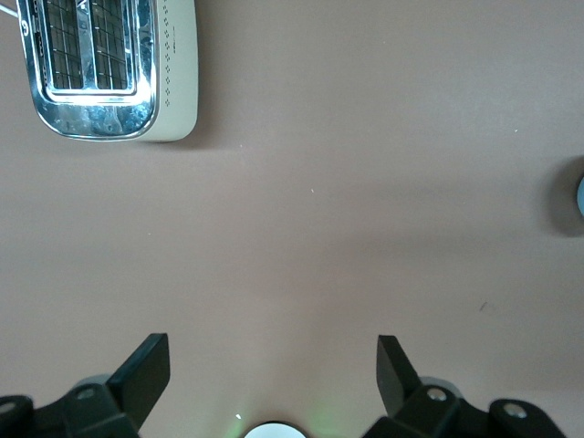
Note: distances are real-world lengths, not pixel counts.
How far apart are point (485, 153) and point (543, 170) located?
0.331 ft

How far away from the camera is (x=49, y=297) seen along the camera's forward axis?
65.6 cm

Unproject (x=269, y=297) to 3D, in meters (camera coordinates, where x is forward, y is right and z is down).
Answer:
(0.642, -0.046, 0.136)

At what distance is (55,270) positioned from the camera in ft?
2.12

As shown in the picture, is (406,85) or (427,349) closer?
(406,85)

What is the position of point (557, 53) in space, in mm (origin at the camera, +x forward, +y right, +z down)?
(544, 406, -263)

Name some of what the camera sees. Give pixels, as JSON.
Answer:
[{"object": "blue bowl", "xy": [580, 197]}]

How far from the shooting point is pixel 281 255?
0.63m

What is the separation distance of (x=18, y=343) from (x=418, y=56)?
0.89 metres

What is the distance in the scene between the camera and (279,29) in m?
0.55

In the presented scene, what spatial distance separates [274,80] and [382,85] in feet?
0.57

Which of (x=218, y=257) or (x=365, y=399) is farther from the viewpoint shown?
(x=365, y=399)

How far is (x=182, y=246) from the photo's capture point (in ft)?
2.06

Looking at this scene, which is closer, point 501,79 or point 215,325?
point 501,79

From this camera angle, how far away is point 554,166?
1.900 feet

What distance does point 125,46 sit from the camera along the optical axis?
0.41 m

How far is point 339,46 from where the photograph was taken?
55.2 cm

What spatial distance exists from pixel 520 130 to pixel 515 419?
1.978 feet
